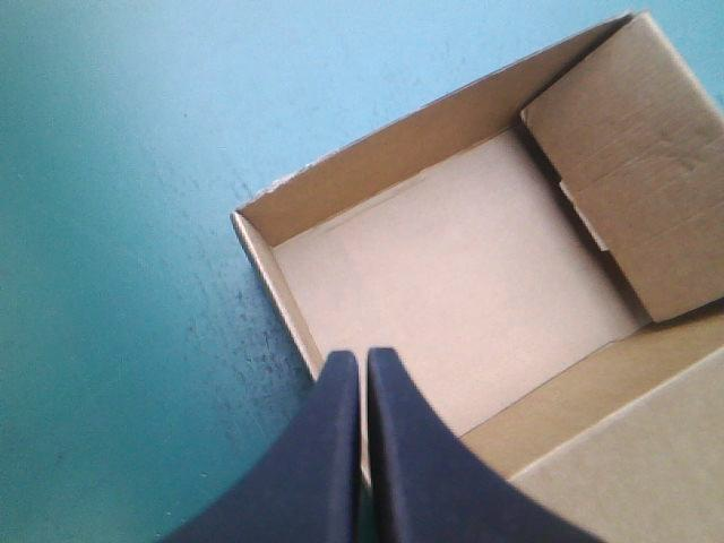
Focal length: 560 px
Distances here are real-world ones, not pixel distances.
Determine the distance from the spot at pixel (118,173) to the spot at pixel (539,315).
My estimate is 32.3 centimeters.
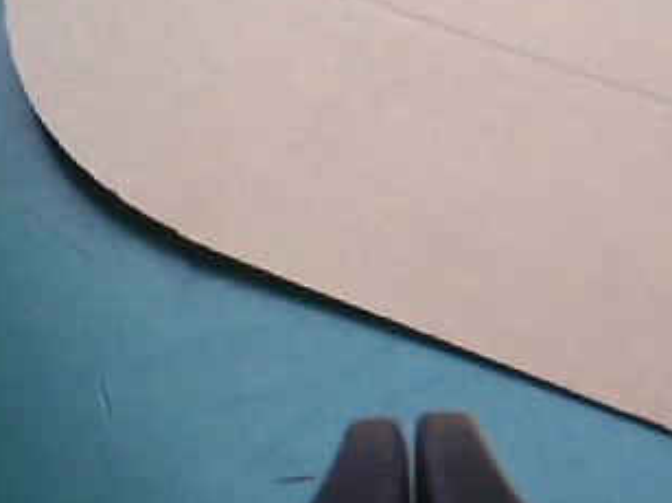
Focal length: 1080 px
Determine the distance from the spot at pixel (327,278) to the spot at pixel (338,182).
My estimate is 3.2 centimeters.
